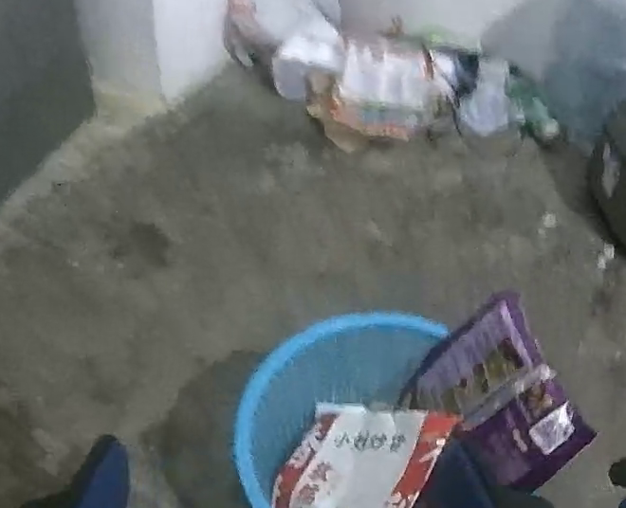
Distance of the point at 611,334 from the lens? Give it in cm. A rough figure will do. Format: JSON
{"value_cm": 80}
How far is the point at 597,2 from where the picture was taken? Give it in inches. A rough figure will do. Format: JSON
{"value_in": 39}
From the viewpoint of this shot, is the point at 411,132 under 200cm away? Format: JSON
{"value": true}
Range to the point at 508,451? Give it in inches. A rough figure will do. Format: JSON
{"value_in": 16}
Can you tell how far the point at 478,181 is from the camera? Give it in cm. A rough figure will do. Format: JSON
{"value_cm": 104}
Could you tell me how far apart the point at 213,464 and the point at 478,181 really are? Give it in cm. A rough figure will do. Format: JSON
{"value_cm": 69}
